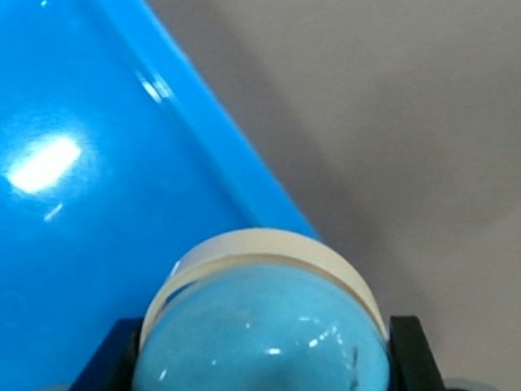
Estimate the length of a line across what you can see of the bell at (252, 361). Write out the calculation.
Real span ≈ 5.4 cm
Endpoints: (137, 361), (389, 361)
Apparent span = 389 - 137 = 252 px
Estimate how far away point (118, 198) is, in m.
0.259
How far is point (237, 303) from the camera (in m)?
0.126
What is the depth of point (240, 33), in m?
0.251
